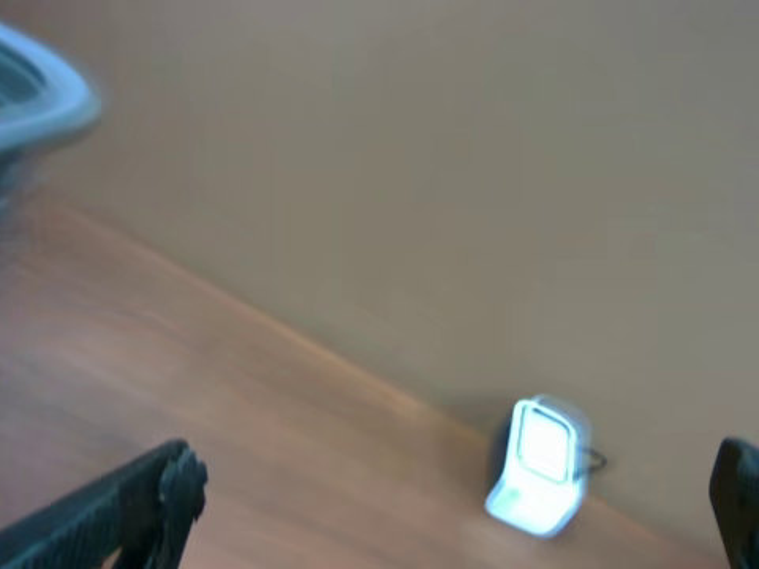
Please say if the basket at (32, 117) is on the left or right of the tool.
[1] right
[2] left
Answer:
[2]
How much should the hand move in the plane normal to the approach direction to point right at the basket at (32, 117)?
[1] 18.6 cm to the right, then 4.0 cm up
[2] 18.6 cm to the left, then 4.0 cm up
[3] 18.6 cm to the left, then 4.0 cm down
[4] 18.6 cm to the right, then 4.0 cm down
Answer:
[2]
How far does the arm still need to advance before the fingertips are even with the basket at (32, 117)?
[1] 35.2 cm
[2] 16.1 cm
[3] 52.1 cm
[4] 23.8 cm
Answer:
[2]
